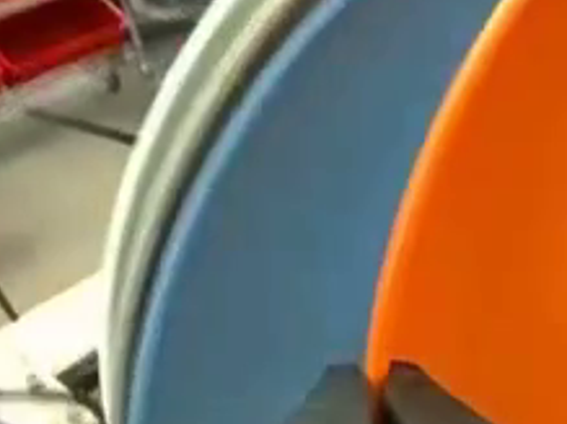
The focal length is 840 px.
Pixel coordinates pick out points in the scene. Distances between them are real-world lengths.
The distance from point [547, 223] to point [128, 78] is 3504 millimetres.
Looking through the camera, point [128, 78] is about 3512 millimetres away.
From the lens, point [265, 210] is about 156 millimetres away.
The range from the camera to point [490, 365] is 119 millimetres.
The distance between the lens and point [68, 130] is 3301 millimetres.
